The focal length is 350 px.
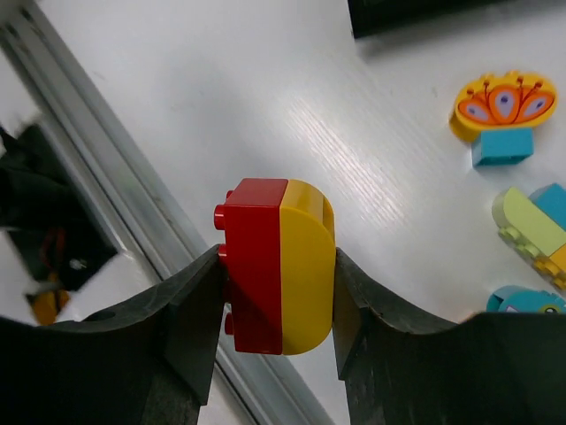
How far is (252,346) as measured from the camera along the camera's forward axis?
137mm

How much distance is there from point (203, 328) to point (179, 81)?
0.314 meters

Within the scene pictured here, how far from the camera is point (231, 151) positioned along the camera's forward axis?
1.088 feet

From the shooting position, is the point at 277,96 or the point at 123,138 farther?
the point at 123,138

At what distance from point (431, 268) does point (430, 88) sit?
0.480 feet

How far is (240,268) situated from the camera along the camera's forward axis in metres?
0.126

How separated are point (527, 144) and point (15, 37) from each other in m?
0.593

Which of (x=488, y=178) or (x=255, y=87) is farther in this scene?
(x=255, y=87)

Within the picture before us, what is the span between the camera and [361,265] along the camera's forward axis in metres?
0.286

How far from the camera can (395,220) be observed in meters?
0.282

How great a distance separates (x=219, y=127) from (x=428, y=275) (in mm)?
230

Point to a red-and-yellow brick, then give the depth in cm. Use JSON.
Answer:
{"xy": [276, 266], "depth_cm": 12.3}

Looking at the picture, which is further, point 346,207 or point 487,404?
point 346,207

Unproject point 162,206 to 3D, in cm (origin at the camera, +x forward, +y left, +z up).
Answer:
(35.4, 13.1, 0.3)

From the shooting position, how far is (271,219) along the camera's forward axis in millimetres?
117

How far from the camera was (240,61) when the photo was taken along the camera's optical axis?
33.8 centimetres

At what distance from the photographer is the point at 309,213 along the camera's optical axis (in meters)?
0.117

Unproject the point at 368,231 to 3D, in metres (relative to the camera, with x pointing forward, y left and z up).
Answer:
(0.288, -0.064, -0.018)
